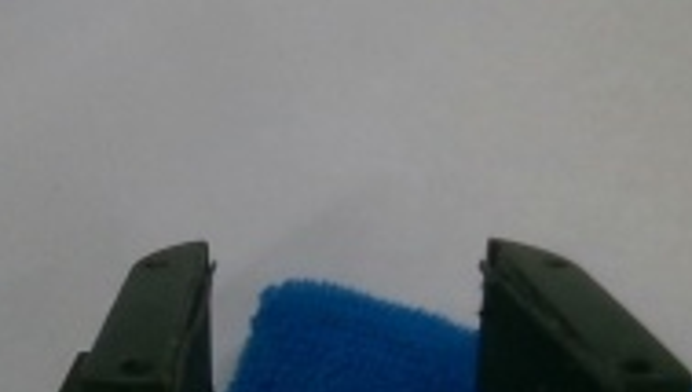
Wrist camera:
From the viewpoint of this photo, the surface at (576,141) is 17.0 cm away.
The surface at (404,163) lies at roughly 16.1 cm from the camera.
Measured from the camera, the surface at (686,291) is 15.7 cm away.
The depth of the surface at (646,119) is 17.5 cm.
